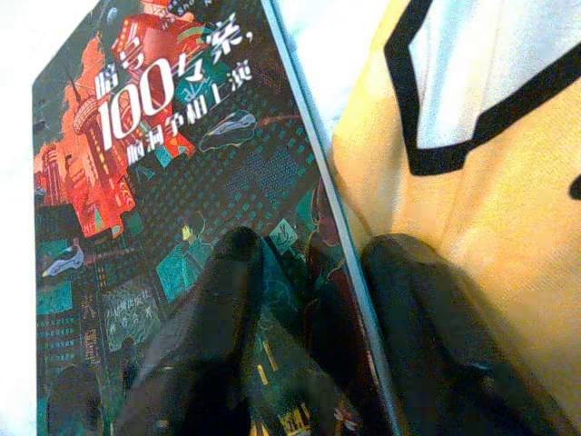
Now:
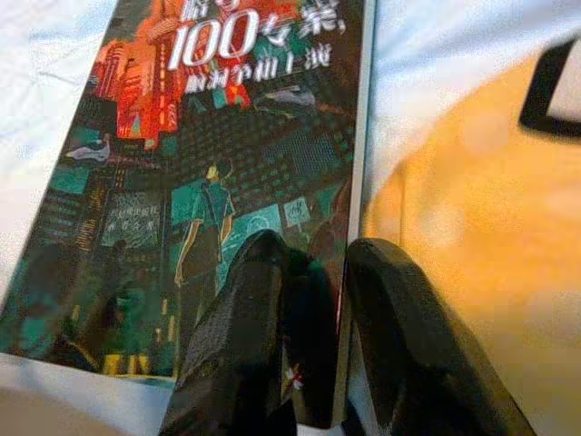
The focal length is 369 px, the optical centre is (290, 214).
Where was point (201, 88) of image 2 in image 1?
[142, 154]
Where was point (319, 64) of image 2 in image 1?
[242, 80]
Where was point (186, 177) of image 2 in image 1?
[164, 248]
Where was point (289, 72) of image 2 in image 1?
[218, 101]
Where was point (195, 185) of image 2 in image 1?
[176, 252]
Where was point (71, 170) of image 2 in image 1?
[53, 288]
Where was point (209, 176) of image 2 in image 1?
[185, 237]
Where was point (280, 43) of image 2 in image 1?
[198, 77]
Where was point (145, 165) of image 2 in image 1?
[121, 253]
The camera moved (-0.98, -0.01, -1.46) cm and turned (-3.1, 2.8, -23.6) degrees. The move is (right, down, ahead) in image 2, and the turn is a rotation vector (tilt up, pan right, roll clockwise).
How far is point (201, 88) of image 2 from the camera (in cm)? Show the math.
Match in image 1: (142, 154)
Lens distortion: small
With the camera's turn undone = (142, 154) rotated by (3.1, -2.8, 23.6) degrees = (161, 72)
Parallax in x = 161 - 201 = -40 px
Pixels from centre = 161 - 290 = -129 px
Depth = (focal length * move right - pixels from centre * move ahead) / parallax = (369 * (-0.98) - (-129) * (-1.46)) / (-40) = (-361.62 - 188.34) / (-40) = -549.96 / (-40) = 13.7 cm
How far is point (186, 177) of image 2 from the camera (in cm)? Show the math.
Match in image 1: (164, 248)
Lens distortion: small
With the camera's turn undone = (164, 248) rotated by (3.1, -2.8, 23.6) degrees = (145, 171)
Parallax in x = 145 - 186 = -41 px
Pixels from centre = 145 - 290 = -145 px
Depth = (focal length * move right - pixels from centre * move ahead) / parallax = (369 * (-0.98) - (-145) * (-1.46)) / (-41) = (-361.62 - 211.7) / (-41) = -573.32 / (-41) = 14.0 cm
